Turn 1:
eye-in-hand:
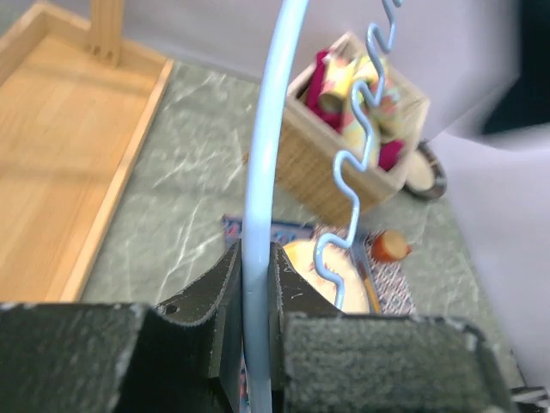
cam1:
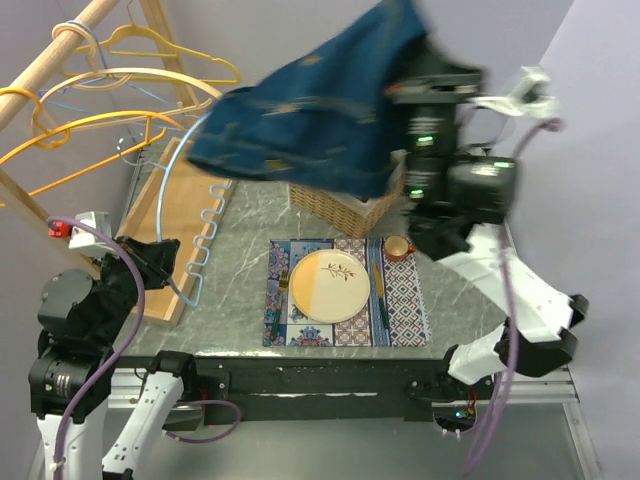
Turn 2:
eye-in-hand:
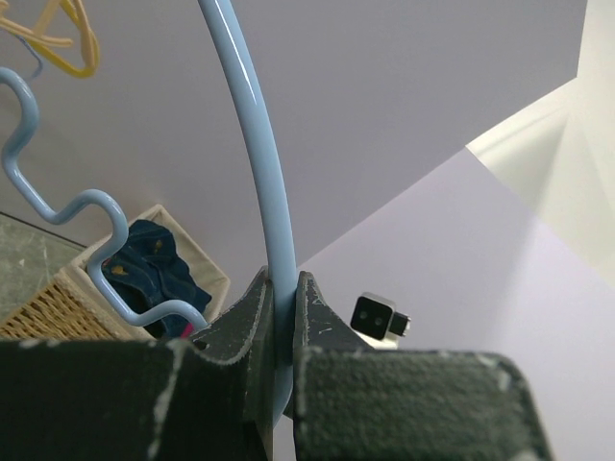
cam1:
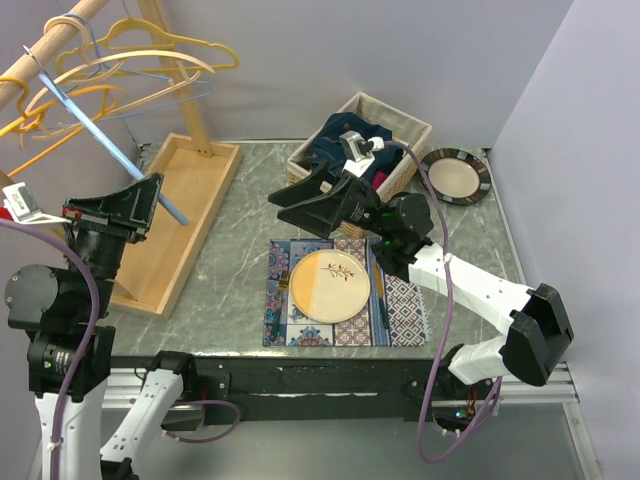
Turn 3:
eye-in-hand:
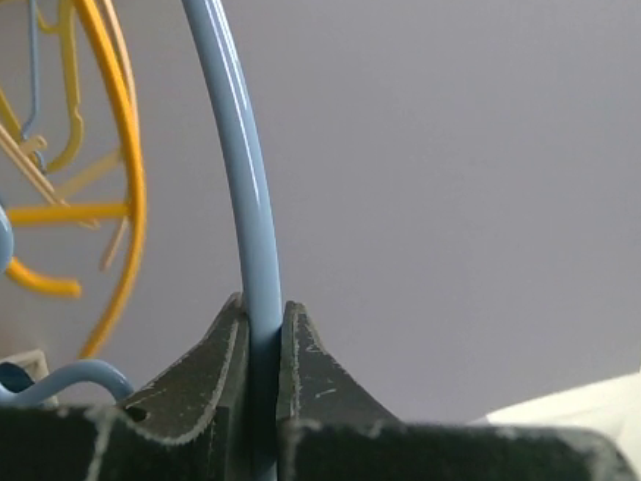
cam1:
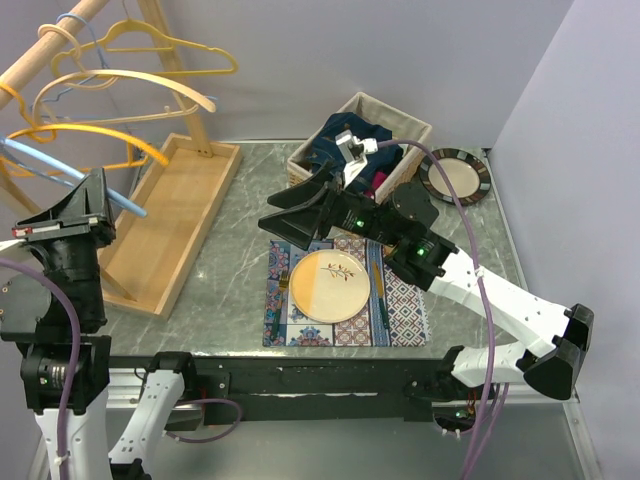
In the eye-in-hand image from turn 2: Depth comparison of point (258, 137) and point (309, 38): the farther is point (309, 38).
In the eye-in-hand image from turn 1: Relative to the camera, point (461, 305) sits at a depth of 75.8 cm.
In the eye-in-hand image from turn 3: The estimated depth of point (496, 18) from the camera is 73.0 cm.
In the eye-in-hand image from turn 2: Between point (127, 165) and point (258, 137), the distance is 73.5 cm.
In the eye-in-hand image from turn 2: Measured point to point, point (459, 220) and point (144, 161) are 79.0 cm apart.
